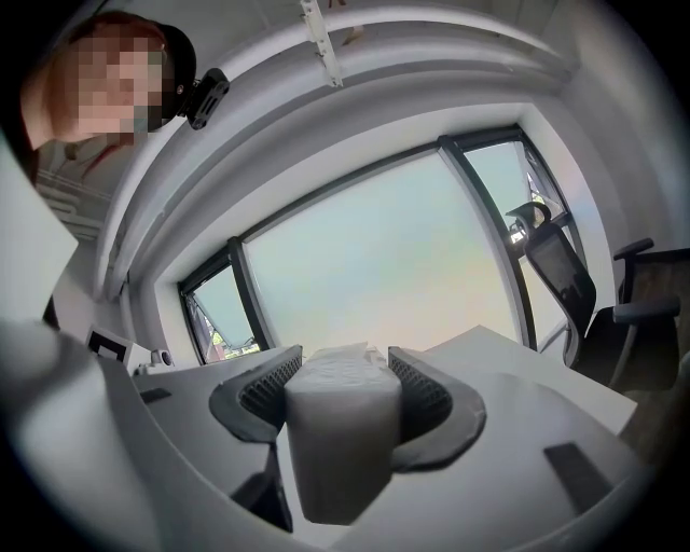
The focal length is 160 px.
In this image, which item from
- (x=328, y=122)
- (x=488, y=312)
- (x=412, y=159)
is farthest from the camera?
(x=412, y=159)

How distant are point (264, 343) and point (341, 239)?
0.857m

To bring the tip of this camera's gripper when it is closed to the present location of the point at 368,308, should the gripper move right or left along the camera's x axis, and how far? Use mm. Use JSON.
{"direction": "right", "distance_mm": 142}

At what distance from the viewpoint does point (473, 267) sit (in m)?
0.861

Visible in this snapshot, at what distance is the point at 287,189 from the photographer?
0.864 metres

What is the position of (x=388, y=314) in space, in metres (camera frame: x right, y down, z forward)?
(0.258, 0.252, 0.953)

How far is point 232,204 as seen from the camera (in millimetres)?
768

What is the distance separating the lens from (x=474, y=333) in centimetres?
49.8

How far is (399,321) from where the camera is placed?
940 mm

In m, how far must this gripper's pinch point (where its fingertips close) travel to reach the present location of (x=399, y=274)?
0.906

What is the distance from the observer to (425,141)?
0.836 metres

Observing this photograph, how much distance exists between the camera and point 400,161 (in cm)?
91.7

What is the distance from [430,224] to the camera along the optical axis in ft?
3.028

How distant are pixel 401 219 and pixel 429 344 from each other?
798mm

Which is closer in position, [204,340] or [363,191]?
[363,191]

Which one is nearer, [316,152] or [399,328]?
[316,152]

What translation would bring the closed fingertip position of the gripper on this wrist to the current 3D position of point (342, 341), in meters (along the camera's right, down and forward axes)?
(-0.017, 0.387, 0.892)

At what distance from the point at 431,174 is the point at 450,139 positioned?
0.926 feet

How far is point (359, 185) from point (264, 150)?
0.628m

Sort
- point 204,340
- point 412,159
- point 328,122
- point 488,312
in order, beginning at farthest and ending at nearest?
1. point 204,340
2. point 412,159
3. point 488,312
4. point 328,122

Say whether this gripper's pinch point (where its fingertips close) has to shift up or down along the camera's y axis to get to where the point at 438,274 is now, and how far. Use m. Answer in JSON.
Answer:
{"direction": "up", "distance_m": 0.043}

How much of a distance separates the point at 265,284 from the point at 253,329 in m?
0.331

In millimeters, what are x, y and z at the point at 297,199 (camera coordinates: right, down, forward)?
(-327, -486, 1010)

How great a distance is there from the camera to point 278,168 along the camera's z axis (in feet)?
2.355

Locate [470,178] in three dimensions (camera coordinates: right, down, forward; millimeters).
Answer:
(760, -577, 769)

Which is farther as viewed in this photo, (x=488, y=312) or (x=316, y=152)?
(x=488, y=312)

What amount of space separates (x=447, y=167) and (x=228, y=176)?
4.681ft
